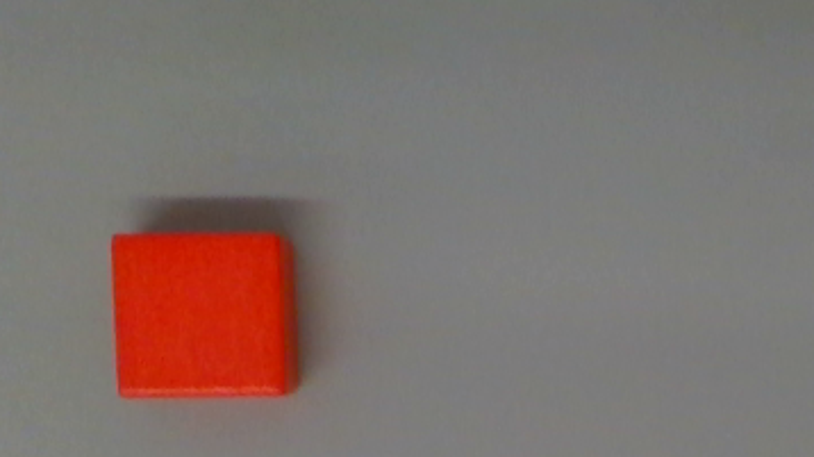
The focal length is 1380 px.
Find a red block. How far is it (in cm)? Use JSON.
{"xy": [205, 317], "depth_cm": 37.6}
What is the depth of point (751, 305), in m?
0.404
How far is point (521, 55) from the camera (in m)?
0.396
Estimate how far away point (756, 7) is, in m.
0.398
